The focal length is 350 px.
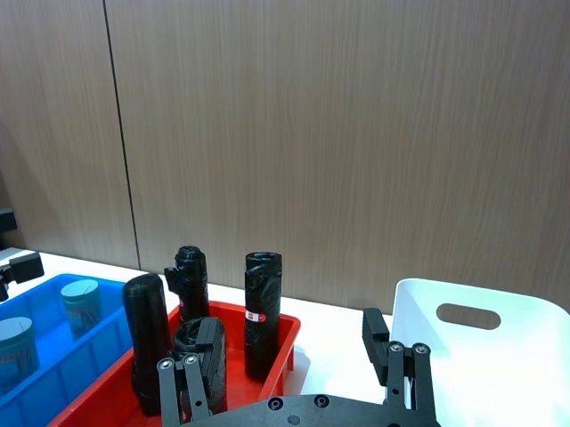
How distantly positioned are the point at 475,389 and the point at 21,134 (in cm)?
92.1

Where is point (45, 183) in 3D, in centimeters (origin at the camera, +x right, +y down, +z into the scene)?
(-50.9, -6.5, 74.5)

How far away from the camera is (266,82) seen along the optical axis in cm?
54.5

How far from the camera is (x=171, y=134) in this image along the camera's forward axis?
24.53 inches

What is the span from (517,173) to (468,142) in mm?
78

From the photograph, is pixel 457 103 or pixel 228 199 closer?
pixel 457 103

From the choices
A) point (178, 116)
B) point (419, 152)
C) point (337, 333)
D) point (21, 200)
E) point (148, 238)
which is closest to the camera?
point (419, 152)

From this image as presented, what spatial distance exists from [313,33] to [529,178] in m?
0.362

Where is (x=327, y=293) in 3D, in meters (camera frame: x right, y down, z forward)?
(0.078, 0.141, 0.623)

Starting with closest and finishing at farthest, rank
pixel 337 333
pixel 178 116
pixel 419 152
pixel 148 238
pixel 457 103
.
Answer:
pixel 457 103 < pixel 419 152 < pixel 337 333 < pixel 178 116 < pixel 148 238

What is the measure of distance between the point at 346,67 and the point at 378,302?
1.253 ft

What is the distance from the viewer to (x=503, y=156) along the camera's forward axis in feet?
1.556

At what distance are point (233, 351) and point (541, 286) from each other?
0.459 metres

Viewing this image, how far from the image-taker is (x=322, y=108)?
0.531 meters

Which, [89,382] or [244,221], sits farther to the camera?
[244,221]

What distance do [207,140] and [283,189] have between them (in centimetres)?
15.7

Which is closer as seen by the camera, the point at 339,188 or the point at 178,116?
the point at 339,188

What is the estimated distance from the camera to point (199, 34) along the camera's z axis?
0.555m

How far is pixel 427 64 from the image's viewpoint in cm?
47.0

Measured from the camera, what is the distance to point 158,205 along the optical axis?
0.677m

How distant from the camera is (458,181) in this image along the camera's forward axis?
1.648ft

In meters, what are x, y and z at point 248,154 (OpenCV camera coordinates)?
(-0.059, -0.100, 0.591)

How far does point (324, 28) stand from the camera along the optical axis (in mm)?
497
